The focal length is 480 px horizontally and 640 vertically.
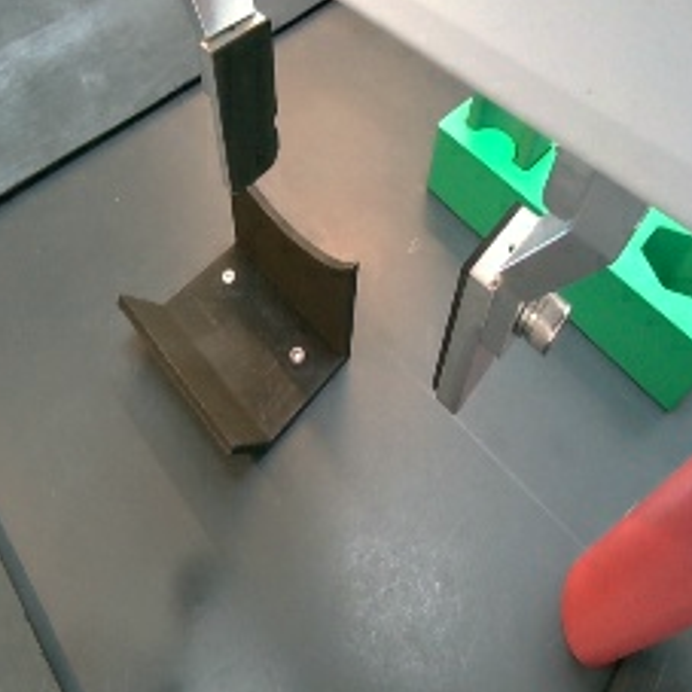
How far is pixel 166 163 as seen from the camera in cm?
42.3

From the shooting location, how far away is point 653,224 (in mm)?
352

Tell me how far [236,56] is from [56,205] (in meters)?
0.339

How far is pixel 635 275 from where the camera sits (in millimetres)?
329

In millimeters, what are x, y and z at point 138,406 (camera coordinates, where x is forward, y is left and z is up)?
(314, 141, -31)

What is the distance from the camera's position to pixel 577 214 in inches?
3.70

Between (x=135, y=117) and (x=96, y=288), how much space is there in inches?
6.37

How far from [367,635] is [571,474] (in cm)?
15.6

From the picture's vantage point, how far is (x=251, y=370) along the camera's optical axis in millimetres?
326

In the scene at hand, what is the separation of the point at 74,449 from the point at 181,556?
0.093 metres

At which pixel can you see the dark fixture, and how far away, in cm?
[245,342], 33.6 cm

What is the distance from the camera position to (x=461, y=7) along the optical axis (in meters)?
0.076

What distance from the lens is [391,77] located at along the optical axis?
505 millimetres

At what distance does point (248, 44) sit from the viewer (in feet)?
0.437

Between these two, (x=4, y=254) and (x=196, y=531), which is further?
(x=4, y=254)

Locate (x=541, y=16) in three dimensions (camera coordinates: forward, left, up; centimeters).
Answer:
(6.9, -2.8, 3.5)

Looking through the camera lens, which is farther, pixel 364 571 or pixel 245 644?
pixel 364 571
